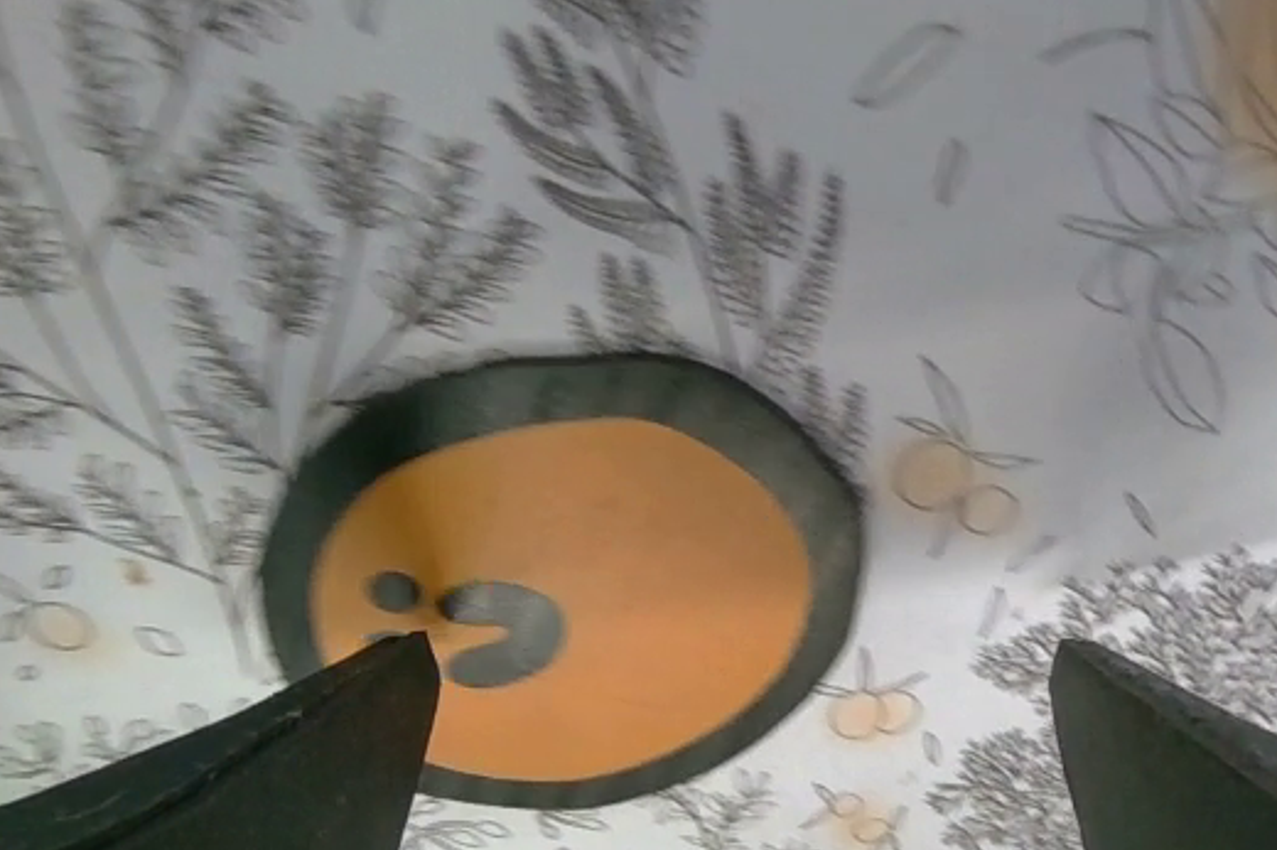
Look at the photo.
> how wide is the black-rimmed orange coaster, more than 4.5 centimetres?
Yes.
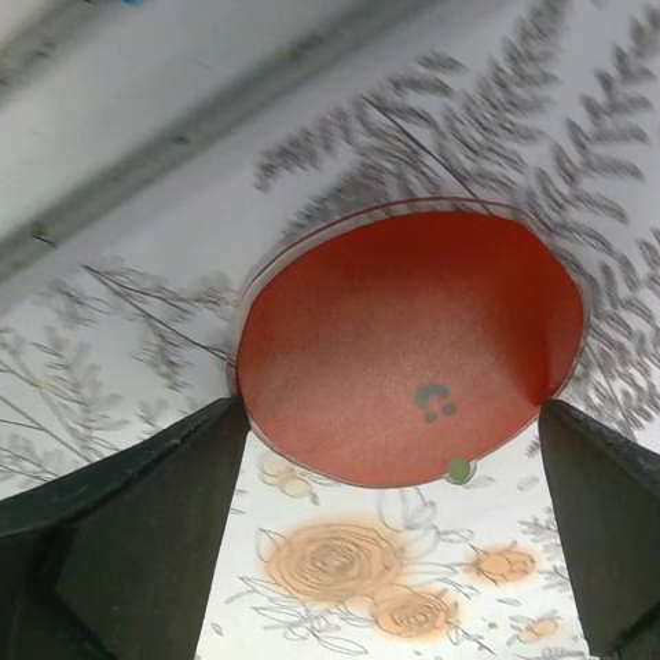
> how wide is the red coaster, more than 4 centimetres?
Yes.
